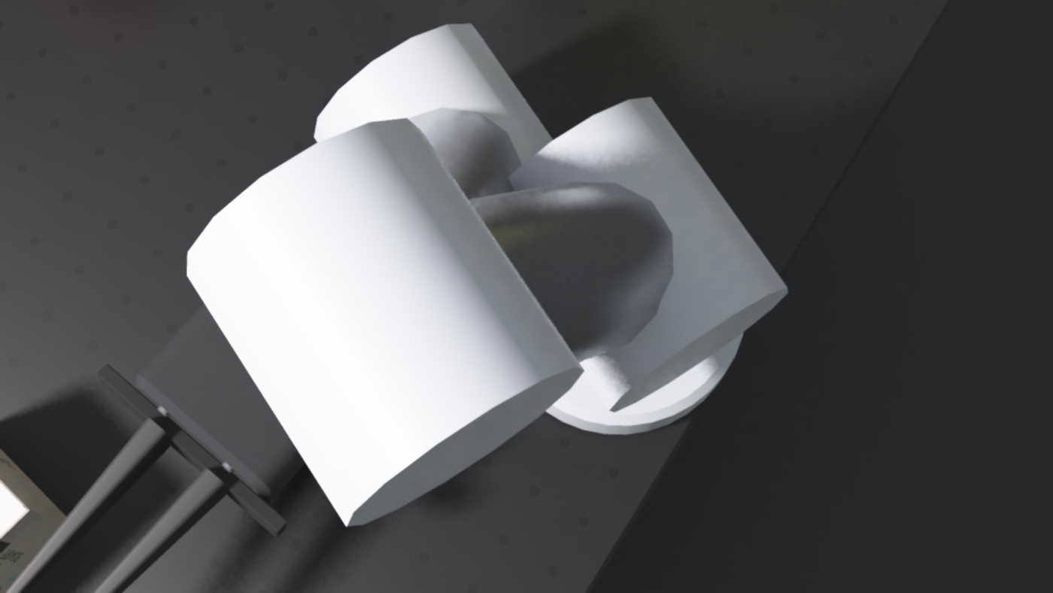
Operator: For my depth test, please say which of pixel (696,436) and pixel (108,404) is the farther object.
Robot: The farther one is pixel (696,436).
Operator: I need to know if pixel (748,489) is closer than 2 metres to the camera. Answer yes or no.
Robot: yes
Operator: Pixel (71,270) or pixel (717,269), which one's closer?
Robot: It looks like pixel (717,269) is nearer.
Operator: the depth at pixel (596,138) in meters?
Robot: Roughly 0.634 metres from the viewpoint.
